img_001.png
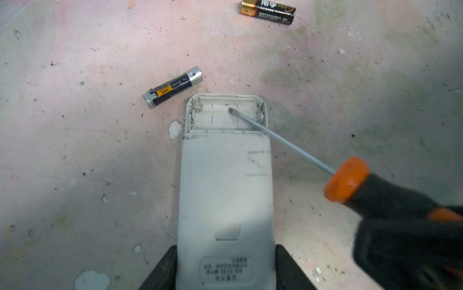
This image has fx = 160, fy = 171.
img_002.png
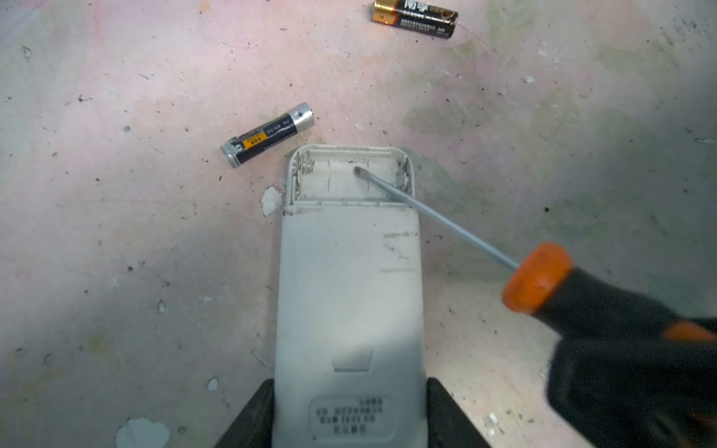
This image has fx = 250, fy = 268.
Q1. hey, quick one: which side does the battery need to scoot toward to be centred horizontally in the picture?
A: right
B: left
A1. A

